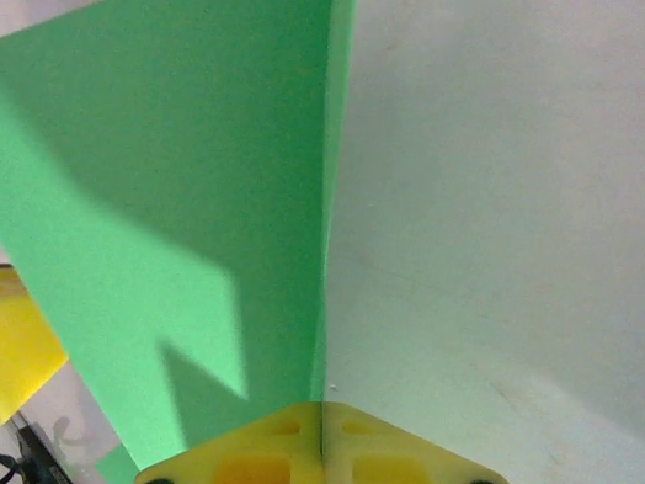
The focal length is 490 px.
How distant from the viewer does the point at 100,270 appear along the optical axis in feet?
0.347

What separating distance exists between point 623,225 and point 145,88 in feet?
0.297

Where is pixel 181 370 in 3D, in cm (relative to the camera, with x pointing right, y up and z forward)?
(-3.3, -3.0, 11.3)

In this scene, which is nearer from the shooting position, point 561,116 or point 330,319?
point 561,116

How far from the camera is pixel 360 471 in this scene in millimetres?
70

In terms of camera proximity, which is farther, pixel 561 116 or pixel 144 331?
pixel 144 331

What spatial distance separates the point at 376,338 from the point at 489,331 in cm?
3.2

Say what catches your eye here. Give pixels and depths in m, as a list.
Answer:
- paper plane [170, 192]: 0.100 m

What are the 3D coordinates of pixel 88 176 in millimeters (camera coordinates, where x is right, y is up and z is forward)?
(-48, 13, 98)

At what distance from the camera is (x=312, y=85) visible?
9.4 centimetres

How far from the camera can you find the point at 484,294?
10.4 centimetres

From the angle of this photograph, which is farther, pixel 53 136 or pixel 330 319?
pixel 330 319

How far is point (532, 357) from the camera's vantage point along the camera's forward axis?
0.326 feet

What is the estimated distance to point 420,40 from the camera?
102mm

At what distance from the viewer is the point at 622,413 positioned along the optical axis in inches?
3.52

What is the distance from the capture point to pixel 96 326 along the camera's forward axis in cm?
11.1

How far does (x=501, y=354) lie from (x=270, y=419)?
5.3cm

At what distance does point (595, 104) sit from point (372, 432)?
2.62 inches
